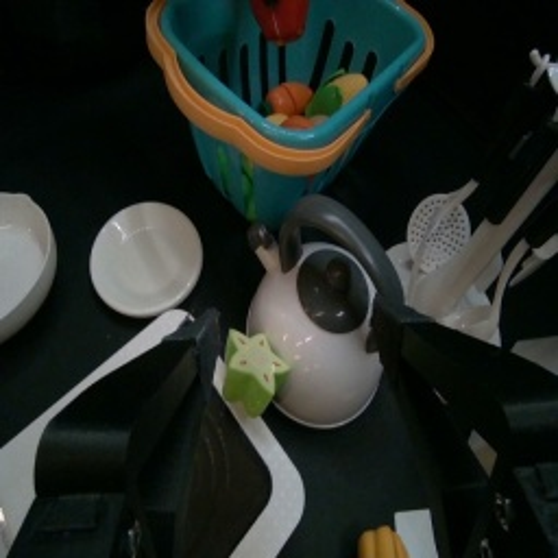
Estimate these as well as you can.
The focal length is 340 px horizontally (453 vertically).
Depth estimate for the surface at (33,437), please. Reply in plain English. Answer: The camera is separated from the surface at (33,437) by 23.9 centimeters.
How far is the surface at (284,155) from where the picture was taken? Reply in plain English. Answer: The distance from the camera to the surface at (284,155) is 25.0 centimeters.
